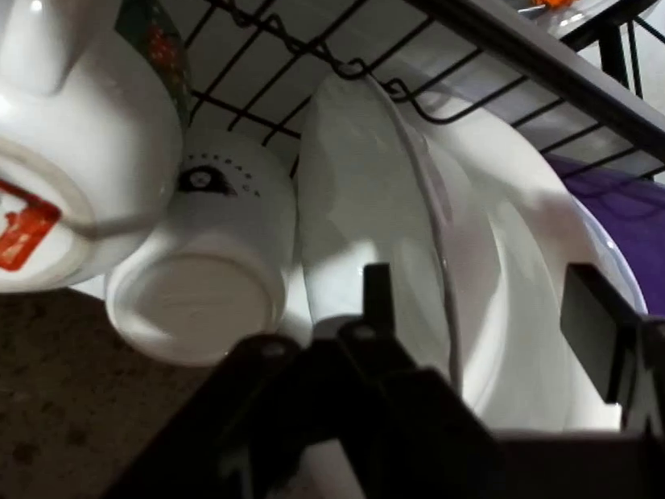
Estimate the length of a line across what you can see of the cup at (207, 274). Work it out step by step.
Real span ~ 12.2 cm
Opposite edges: (156, 358), (277, 160)
Span in pixels = sqrt((277 - 156)**2 + (358 - 160)**2) = 232 px
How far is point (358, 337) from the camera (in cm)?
12.3
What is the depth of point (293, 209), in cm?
32.1
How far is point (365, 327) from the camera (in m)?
0.127
